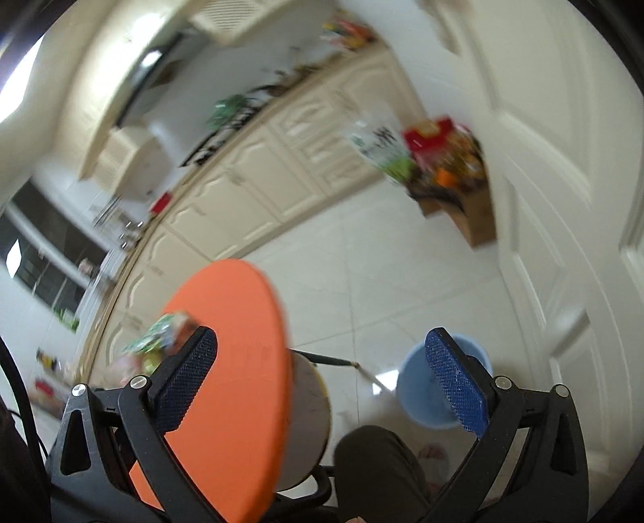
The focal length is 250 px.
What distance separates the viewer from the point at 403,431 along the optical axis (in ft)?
2.282

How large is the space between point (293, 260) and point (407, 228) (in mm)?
762

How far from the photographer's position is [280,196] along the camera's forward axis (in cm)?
162.4

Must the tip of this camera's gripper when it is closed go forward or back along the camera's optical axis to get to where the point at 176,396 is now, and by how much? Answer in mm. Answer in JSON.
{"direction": "back", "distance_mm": 60}

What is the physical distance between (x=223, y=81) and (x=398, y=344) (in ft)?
6.660

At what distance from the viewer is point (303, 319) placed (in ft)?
4.206

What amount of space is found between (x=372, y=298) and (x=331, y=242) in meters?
0.519

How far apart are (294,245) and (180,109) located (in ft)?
4.945

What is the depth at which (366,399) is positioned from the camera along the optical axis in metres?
0.853

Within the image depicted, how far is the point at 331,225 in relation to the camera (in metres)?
1.617

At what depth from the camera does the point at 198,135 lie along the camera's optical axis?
5.632 feet

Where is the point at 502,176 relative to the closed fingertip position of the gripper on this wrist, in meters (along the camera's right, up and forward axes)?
(0.435, 0.241, 0.319)

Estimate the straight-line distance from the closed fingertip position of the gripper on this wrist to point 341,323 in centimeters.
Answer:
104.1

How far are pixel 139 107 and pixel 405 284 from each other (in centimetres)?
217.8

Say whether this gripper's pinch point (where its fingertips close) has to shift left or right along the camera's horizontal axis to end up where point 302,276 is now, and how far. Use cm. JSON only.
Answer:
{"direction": "left", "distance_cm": 10.4}

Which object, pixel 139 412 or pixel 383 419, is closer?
pixel 139 412

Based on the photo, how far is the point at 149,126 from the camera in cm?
157.9

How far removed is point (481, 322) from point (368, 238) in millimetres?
765

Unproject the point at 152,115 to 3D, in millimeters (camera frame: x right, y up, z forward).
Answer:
(-1462, 1278, 1511)

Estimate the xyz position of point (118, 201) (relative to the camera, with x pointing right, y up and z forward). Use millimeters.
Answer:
(-2107, 638, 1911)

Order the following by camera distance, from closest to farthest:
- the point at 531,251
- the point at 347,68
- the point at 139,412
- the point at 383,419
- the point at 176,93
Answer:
the point at 139,412 < the point at 531,251 < the point at 383,419 < the point at 347,68 < the point at 176,93

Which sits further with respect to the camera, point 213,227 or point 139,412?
point 213,227

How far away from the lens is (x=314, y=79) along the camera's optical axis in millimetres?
1061

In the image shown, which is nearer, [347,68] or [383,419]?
[383,419]

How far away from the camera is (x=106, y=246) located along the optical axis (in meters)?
1.701

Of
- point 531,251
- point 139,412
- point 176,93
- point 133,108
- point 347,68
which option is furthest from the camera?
point 176,93

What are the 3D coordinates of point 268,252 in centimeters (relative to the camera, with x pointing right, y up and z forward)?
(-39.2, 7.2, 186.9)
